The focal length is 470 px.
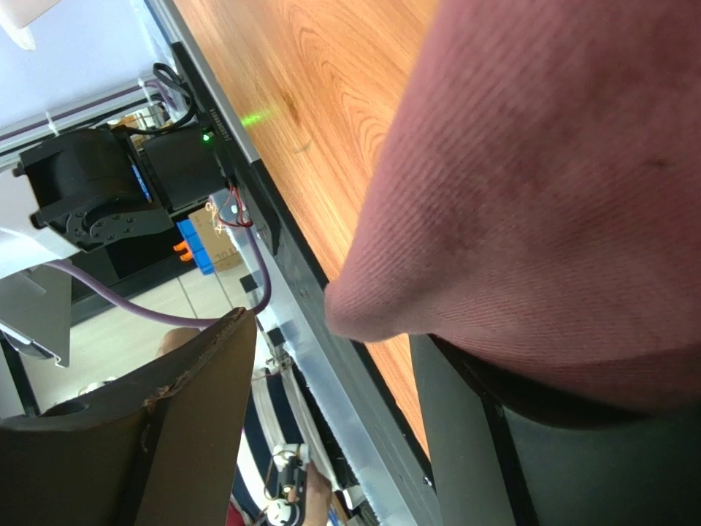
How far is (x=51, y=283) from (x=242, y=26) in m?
0.823

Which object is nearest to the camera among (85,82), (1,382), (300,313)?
(300,313)

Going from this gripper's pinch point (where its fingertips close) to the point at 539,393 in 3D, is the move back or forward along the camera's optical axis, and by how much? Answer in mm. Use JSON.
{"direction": "back", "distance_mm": 68}

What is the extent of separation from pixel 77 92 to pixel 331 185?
62.5 centimetres

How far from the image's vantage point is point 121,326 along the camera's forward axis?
3.705m

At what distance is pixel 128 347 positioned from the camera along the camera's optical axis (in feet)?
12.009

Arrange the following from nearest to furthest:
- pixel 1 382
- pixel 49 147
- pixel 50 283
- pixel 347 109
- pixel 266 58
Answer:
1. pixel 347 109
2. pixel 266 58
3. pixel 49 147
4. pixel 50 283
5. pixel 1 382

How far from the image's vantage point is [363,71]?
0.133 m

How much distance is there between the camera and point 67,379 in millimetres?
3514

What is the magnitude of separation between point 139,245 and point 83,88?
139.95 inches

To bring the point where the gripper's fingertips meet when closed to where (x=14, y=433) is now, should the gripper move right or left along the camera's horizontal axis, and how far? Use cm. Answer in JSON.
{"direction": "left", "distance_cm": 2.4}

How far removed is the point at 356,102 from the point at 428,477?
24.7 centimetres

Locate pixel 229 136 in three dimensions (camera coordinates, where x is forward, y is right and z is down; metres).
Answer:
(0.374, -0.097, -0.101)

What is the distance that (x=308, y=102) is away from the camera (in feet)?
0.610

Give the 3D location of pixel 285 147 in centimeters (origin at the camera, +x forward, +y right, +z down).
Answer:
(25.0, -3.5, -6.1)

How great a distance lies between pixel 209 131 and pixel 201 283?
12.119 ft

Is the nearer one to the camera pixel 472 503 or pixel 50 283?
pixel 472 503

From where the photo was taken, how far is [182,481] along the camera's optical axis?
8.2 centimetres

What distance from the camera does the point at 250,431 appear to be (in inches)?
41.18

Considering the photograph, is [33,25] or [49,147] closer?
[49,147]

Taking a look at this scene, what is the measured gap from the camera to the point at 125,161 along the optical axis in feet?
1.193

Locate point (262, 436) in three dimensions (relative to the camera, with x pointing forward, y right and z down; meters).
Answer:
(1.046, -0.198, 0.388)

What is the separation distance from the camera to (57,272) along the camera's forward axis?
0.898 meters

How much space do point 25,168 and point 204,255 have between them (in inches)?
143.12

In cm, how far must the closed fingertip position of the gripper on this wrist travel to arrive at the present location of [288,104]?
11.0

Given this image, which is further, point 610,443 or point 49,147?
point 49,147

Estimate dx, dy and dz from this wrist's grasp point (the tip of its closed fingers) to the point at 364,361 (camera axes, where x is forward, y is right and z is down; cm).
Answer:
(16.9, 1.5, 5.0)
